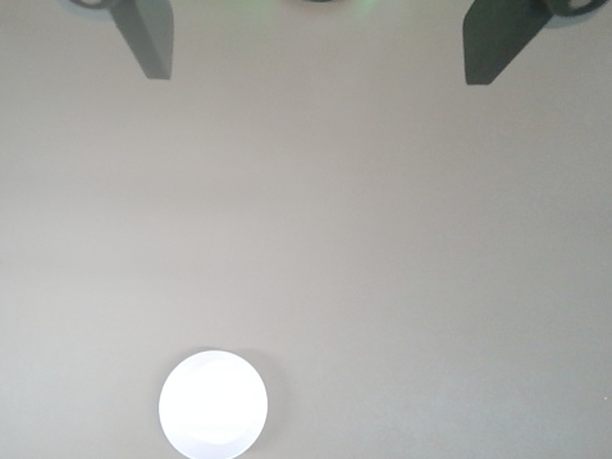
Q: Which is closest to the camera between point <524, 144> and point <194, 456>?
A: point <194, 456>
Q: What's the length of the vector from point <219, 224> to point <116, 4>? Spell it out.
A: fifty-four centimetres
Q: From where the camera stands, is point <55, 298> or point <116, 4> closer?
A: point <116, 4>
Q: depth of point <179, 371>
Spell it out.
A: fifty-eight centimetres
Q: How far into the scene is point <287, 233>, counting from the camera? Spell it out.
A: sixty-four centimetres
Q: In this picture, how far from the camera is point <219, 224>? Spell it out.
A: sixty-four centimetres
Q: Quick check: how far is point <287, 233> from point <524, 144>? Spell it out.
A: thirty-five centimetres
